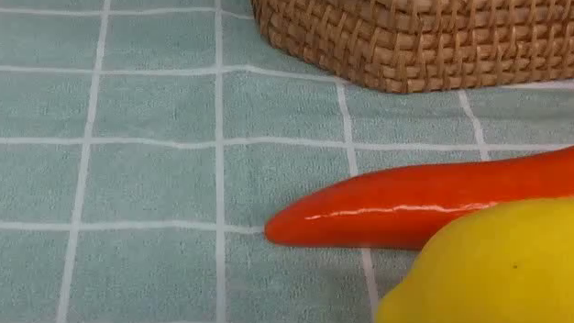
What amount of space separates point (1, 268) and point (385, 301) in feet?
0.38

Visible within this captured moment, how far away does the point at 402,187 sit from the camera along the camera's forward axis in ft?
0.86

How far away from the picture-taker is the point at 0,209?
265 mm

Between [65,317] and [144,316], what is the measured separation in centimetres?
2.3

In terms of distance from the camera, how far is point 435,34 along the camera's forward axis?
31.0 centimetres

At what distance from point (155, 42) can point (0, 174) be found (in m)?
0.09

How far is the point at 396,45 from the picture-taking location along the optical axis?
31.1 cm

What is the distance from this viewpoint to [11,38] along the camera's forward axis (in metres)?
0.33

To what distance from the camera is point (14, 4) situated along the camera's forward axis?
0.35 meters

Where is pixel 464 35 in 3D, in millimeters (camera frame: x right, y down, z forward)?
(64, -46, 312)

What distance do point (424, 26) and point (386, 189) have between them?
0.07m

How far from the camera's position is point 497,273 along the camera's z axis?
20.3cm

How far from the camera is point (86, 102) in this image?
0.31 metres

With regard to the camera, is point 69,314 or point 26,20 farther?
point 26,20

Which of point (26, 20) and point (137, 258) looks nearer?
point (137, 258)

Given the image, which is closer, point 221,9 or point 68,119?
point 68,119

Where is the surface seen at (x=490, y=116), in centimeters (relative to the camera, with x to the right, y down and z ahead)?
(7.5, -1.6, 32.1)

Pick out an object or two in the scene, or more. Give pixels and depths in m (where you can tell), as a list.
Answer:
- pepper (514, 189)
- lemon (569, 317): 0.193 m
